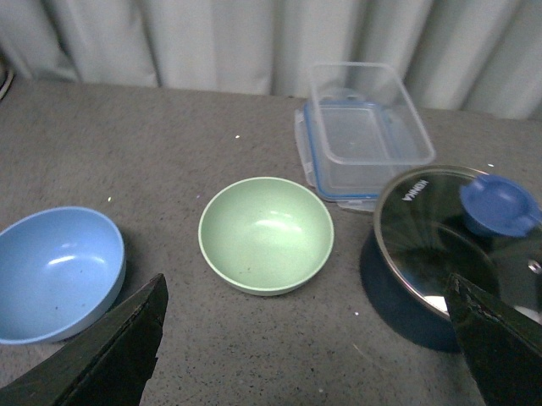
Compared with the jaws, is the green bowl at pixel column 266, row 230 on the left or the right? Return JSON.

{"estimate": "left"}

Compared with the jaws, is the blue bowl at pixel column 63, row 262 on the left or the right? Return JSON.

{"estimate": "left"}

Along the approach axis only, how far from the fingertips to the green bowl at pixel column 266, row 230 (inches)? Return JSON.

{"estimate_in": 10}

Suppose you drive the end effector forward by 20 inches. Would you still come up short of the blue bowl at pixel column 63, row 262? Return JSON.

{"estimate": false}

